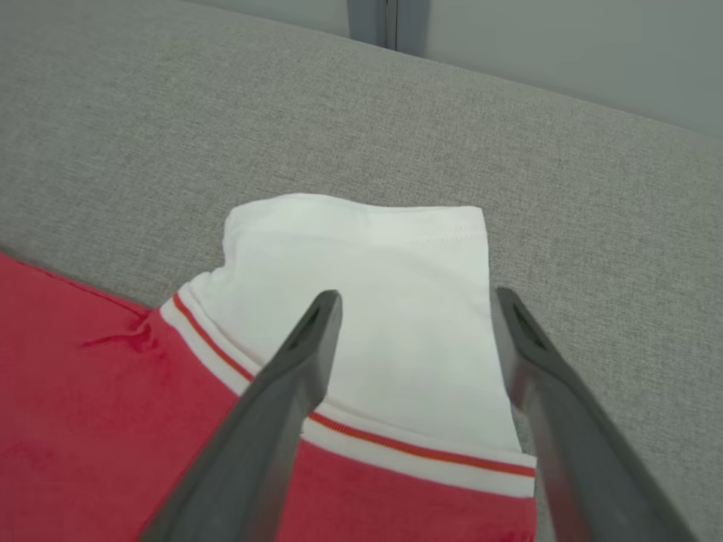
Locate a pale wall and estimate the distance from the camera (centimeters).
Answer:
[596, 53], 41.1 centimeters

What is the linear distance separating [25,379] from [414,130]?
8.31 inches

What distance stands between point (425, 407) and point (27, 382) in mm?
163

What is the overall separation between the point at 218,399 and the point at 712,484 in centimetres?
21.4

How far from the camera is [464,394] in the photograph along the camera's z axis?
15.2 cm

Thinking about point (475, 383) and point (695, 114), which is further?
point (695, 114)

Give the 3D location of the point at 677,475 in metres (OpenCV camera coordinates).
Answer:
(0.137, 0.089, 0.144)

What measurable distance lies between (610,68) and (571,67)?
0.045 m

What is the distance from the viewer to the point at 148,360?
0.159 m

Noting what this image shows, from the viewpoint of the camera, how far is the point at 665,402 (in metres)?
0.153

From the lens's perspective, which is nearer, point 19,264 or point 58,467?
point 58,467

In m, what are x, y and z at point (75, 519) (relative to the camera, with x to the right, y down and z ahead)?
(-0.106, 0.092, 0.141)

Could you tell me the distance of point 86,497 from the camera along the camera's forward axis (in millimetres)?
144

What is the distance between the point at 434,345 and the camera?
0.159 metres

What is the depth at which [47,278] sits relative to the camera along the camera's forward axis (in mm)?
171

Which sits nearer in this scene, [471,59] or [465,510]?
[465,510]

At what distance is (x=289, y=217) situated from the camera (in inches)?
6.95

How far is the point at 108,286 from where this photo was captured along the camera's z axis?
17.3 cm
